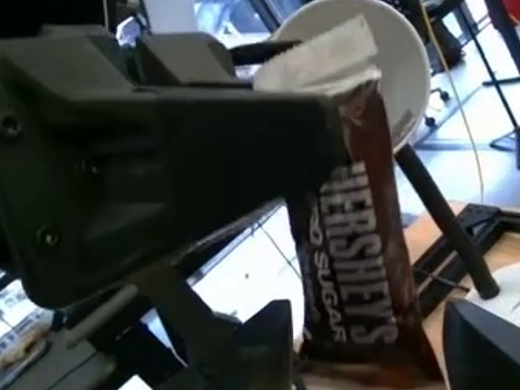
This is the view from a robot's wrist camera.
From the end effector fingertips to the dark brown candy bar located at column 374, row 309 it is 0.8 centimetres.
